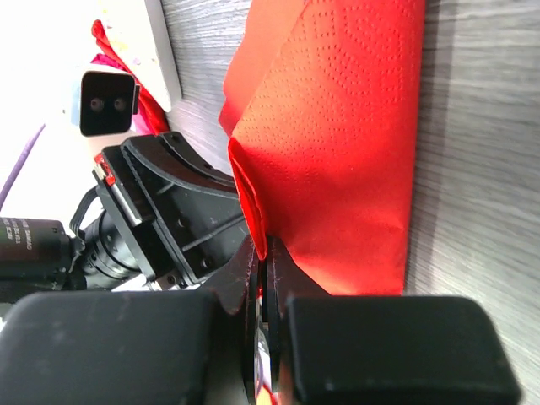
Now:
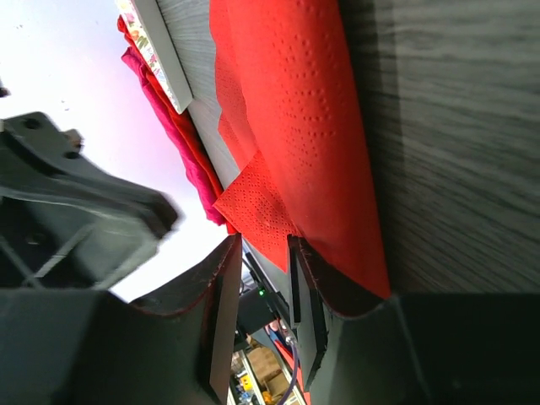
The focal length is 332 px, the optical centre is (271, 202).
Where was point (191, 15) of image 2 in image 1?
[214, 13]
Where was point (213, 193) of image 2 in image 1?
hidden
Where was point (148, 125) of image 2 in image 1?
hidden
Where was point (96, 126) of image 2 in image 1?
[55, 131]
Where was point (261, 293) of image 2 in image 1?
hidden
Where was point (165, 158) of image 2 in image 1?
hidden
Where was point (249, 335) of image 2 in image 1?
hidden
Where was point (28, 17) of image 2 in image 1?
out of view
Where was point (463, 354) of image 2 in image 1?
on the gripper
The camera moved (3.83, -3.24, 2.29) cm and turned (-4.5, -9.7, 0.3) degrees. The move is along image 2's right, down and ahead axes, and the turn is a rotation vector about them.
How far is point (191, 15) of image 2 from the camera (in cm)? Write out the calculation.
Same point in image 1: (214, 13)
Lens distortion: small
With the camera's turn undone = (214, 13) rotated by (4.5, 9.7, -0.3) degrees = (268, -20)
Shift in x = 268 - 191 = 77 px
Pixels from centre = 268 - 271 = -3 px
Depth = (focal length * move right - pixels from centre * move ahead) / shift = (332 * 3.83 - (-3) * 2.29) / 77 = (1271.56 - (-6.87)) / 77 = 1278.43 / 77 = 16.6 cm
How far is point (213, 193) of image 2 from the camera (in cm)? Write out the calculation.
Same point in image 1: hidden, so can't triangulate
Estimated depth: about 48.6 cm
